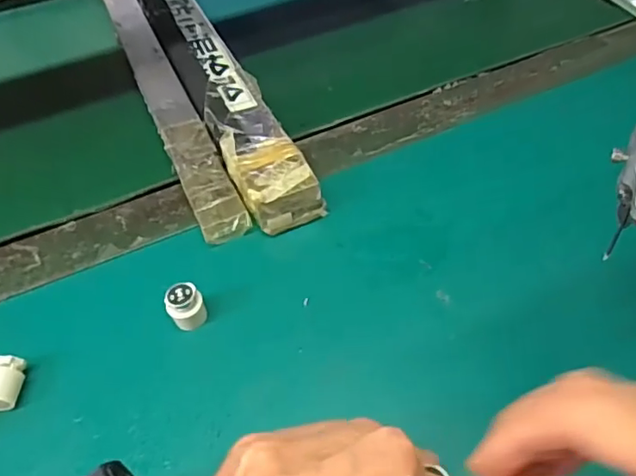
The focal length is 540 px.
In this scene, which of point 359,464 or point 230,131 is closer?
point 359,464

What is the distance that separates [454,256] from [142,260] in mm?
214

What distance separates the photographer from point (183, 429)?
30.1 centimetres

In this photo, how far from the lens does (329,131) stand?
45.5 cm

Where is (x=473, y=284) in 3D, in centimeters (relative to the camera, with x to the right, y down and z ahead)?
(10.0, 3.0, 34.2)

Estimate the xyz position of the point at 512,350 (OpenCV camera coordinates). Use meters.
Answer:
(0.114, 0.066, 0.311)

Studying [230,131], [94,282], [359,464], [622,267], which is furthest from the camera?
[230,131]

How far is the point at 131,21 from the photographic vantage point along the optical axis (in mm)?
562

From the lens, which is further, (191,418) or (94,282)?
(94,282)

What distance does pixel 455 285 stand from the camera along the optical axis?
0.345m

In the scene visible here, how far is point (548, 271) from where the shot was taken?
0.335 metres

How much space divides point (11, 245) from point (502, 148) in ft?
1.196

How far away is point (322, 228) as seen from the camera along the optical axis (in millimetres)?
383

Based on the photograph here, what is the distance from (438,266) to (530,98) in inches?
7.59

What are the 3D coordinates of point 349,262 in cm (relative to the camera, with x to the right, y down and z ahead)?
(2.2, 1.7, 36.6)

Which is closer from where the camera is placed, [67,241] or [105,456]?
[105,456]

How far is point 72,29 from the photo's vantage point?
1.043 metres

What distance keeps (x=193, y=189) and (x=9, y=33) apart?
0.809 m

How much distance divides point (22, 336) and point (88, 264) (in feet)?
0.201

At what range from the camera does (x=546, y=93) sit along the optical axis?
0.448 m

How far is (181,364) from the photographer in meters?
0.329

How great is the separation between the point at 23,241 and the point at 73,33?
0.798 m

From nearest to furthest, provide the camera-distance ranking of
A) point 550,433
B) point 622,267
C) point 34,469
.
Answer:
point 550,433, point 34,469, point 622,267
